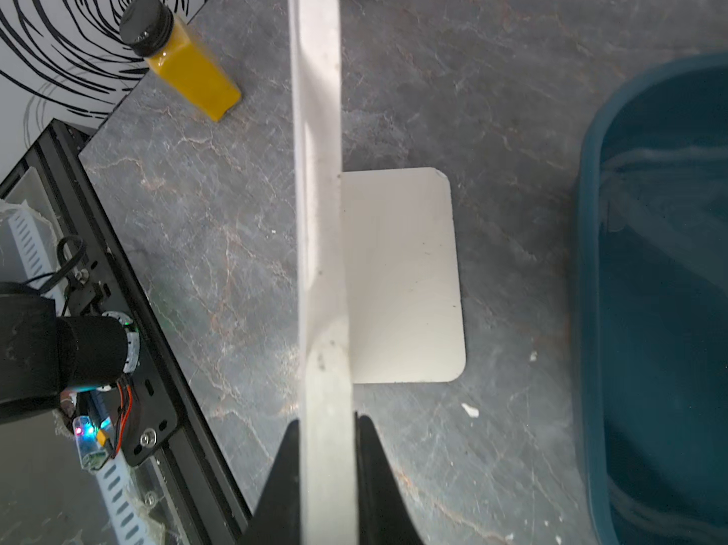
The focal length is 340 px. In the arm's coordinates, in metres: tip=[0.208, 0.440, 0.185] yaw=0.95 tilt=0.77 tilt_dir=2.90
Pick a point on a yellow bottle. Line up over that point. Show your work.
Yellow bottle: pixel (154, 33)
Going straight down, the gripper lands at: (404, 372)
Error right in the picture ≈ -0.168 m
Error up in the picture ≈ 0.234 m
Picture right, in the arm's axes = (cos(yaw), sin(yaw)) = (cos(0.95), sin(0.95)) = (0.582, 0.813)
Picture up, in the arm's axes = (-sin(yaw), cos(yaw)) = (-0.813, 0.582)
Move = error right * picture right + error up * picture up = -0.168 * (0.582, 0.813) + 0.234 * (-0.813, 0.582) = (-0.288, 0.000) m
New position = tip + move = (0.208, 0.440) + (-0.288, 0.000) = (-0.080, 0.440) m
Length of the move = sqrt((-0.288)^2 + 0.000^2) = 0.288 m
Lined up before moving (within 0.02 m)? 0.288 >= 0.02, so no
